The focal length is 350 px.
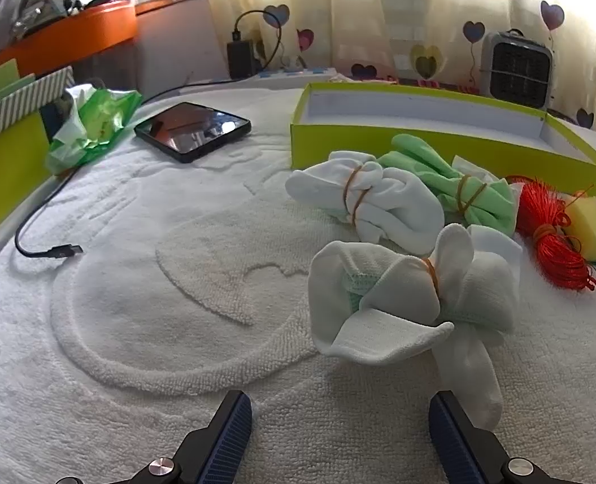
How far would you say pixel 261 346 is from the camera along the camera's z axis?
13.7 centimetres

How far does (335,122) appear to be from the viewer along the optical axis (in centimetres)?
32.9

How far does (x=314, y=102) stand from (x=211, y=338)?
288mm

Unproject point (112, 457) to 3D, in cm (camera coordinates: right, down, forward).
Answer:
(-7.4, 7.6, 10.0)

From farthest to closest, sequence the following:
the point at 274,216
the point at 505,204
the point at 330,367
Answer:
the point at 274,216
the point at 505,204
the point at 330,367

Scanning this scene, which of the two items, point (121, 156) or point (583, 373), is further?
point (121, 156)

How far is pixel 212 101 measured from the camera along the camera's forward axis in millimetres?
444

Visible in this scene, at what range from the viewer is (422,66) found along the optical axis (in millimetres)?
572

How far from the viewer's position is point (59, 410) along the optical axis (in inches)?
4.57

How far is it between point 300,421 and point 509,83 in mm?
551

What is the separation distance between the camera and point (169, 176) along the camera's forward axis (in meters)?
0.27

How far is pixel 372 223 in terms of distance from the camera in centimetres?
17.6

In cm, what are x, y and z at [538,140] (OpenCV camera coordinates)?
(26.4, -13.0, 31.8)

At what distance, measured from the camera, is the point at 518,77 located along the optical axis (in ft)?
1.37

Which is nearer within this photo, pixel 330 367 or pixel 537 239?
pixel 330 367

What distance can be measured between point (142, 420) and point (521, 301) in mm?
179

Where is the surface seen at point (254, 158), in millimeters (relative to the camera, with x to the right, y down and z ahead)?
(-36, -69, 281)

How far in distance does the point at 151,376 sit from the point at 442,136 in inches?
8.79

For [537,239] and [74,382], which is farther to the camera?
[537,239]

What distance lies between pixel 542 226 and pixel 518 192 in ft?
0.09

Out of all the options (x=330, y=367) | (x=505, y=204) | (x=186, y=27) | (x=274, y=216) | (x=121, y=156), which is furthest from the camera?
(x=186, y=27)

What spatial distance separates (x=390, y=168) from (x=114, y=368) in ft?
0.56

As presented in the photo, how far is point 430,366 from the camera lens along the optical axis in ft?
0.40
